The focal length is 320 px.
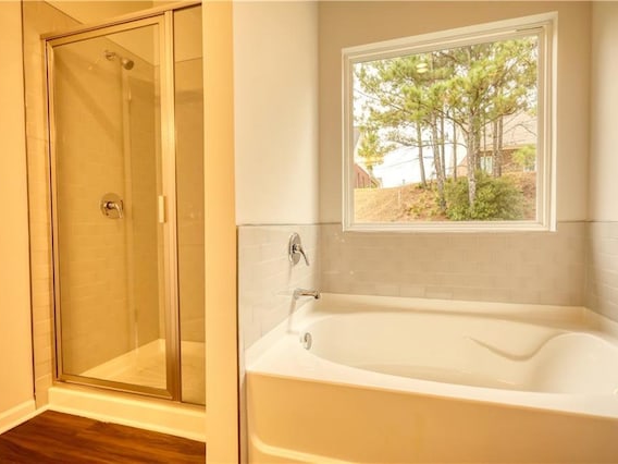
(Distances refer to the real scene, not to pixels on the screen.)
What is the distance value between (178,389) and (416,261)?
5.06 ft

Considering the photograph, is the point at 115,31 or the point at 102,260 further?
the point at 102,260

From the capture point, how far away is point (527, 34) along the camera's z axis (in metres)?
1.92

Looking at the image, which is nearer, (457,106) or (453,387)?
(453,387)

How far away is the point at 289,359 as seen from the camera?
52.7 inches

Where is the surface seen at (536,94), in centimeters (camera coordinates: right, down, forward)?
(138, -83, 192)

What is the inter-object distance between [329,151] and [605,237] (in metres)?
1.60

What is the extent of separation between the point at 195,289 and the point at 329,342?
83 cm

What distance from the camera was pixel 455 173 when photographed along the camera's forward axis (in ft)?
6.85

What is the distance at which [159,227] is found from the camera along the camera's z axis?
6.08 feet

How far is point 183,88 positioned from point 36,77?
80cm

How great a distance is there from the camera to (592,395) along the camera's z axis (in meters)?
1.03

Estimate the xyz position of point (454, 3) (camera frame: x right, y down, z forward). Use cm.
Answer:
(89, -139, 195)

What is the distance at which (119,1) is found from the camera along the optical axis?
7.50 feet

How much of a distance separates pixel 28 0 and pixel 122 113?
650 mm

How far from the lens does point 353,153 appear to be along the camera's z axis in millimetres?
2274

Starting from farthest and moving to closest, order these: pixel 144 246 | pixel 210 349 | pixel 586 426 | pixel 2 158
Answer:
pixel 144 246, pixel 2 158, pixel 210 349, pixel 586 426

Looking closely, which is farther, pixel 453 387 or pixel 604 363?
pixel 604 363

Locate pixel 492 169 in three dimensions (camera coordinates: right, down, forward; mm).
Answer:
(1166, -398, 2025)

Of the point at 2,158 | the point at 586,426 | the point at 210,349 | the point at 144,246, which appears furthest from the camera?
the point at 144,246

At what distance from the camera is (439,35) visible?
2025mm

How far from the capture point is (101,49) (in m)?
1.88

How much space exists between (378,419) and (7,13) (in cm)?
251
